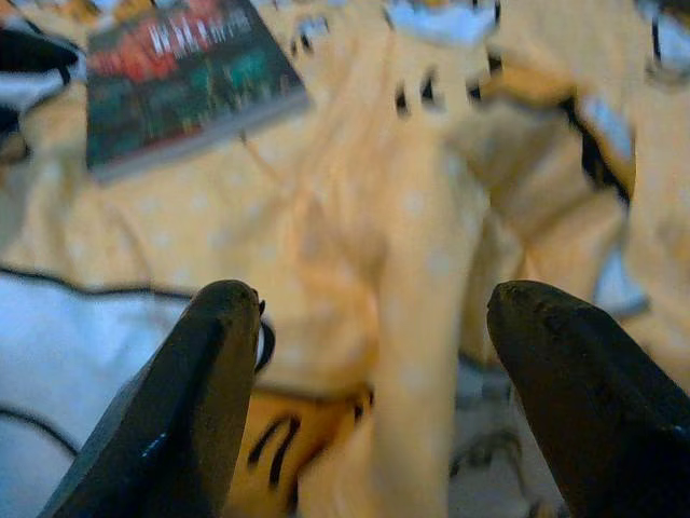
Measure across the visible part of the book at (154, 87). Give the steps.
Real size: about 14.0 cm
Endpoints: (88, 113), (275, 41)
Size in the image = sqrt((275 - 88)^2 + (113 - 41)^2) = 200 px
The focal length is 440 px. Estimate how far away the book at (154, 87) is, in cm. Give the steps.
Depth = focal length * real size / size in the image = 440 * 14.0 / 200 = 30.8 cm
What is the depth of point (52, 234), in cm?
25.4
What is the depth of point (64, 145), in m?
0.284
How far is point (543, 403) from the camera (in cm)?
8.3
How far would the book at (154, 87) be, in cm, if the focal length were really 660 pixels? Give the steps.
Depth = focal length * real size / size in the image = 660 * 14.0 / 200 = 46.2 cm
